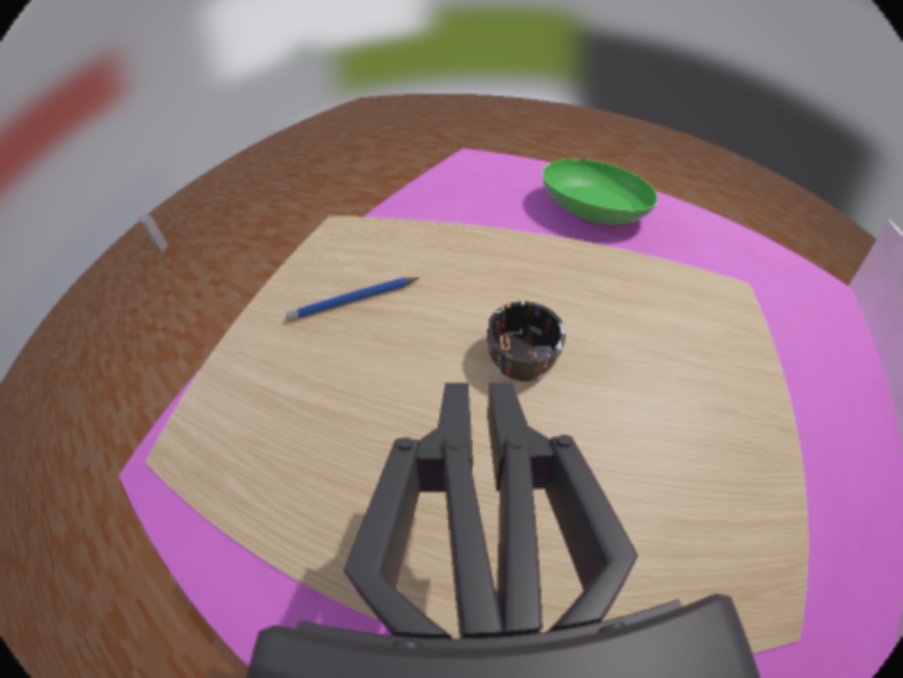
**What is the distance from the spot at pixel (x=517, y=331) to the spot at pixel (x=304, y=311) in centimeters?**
18.6

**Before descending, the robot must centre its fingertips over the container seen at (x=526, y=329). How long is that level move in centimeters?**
9.0

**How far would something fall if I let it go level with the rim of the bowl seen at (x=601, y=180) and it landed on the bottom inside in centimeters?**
3.2

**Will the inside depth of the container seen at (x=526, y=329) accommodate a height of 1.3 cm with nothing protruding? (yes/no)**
Yes

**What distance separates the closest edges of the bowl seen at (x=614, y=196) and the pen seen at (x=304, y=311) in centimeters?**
18.4

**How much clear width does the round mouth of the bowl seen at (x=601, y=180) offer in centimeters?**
14.7

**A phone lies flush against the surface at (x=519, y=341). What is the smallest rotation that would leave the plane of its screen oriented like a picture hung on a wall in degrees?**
90

